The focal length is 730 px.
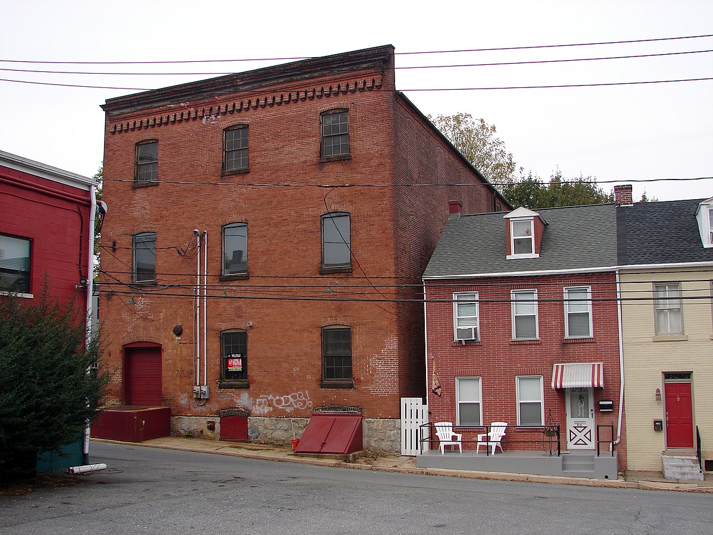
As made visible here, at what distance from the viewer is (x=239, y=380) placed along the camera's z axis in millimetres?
25125

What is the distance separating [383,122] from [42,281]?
11.8 metres

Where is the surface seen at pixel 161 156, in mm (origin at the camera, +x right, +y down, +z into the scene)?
(-7242, -4124, 27172)

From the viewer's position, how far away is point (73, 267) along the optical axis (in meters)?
18.4

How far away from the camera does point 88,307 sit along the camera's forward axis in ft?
60.7

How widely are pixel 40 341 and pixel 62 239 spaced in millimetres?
3667

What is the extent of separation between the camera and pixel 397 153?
24.2 metres

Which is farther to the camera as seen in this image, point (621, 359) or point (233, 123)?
point (233, 123)

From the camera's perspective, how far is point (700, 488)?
18.8m

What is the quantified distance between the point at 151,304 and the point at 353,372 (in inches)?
328

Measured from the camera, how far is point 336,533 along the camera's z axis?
11844 mm

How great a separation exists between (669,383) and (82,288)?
16.7 meters

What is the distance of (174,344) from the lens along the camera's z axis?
26.2 meters

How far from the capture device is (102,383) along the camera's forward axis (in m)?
16.3

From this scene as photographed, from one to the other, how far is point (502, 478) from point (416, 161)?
1132cm

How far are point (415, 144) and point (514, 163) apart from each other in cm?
2177

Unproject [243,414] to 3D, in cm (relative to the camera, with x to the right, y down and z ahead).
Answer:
(-384, 499, 2478)

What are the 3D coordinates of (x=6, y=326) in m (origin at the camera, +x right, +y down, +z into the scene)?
(-7.05, 1.19, 14.69)

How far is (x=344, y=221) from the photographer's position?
24375mm
